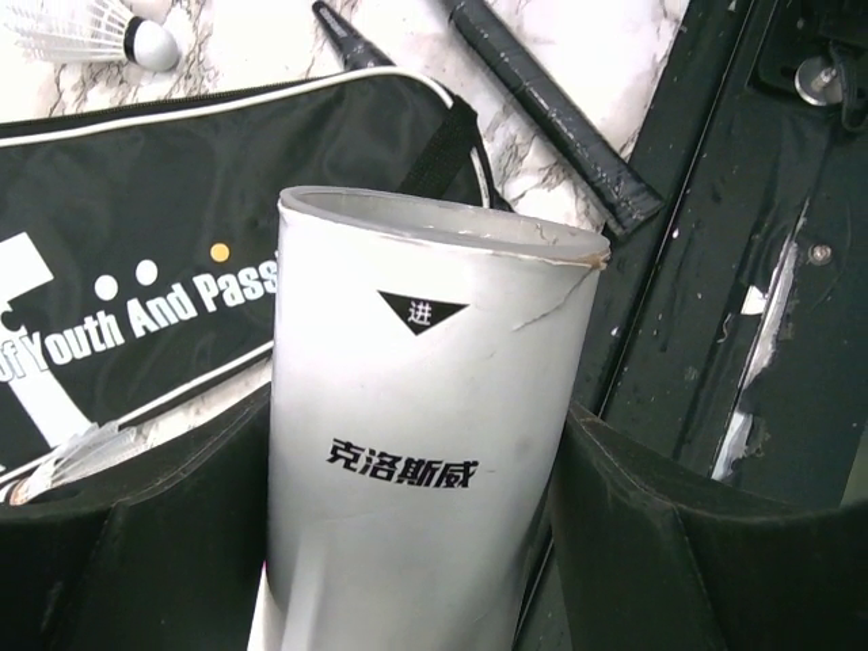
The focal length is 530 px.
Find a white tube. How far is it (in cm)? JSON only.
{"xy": [434, 299], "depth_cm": 8.2}
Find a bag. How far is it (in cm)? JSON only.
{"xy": [163, 231], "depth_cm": 25.5}
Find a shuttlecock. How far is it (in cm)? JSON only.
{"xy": [96, 26], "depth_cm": 30.5}
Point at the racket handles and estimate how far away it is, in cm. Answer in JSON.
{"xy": [549, 107], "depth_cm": 28.4}
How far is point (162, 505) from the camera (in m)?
0.079
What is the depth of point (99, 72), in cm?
33.3
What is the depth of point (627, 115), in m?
0.303
